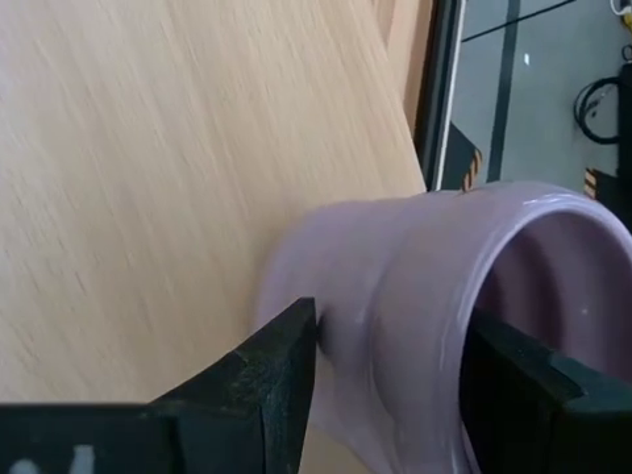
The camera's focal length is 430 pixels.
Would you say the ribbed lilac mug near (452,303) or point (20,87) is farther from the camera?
Point (20,87)
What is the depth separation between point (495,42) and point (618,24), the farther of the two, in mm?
378 millimeters
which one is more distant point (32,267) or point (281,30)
Point (281,30)
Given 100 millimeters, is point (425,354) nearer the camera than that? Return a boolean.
True
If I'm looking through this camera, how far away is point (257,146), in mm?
177 millimeters
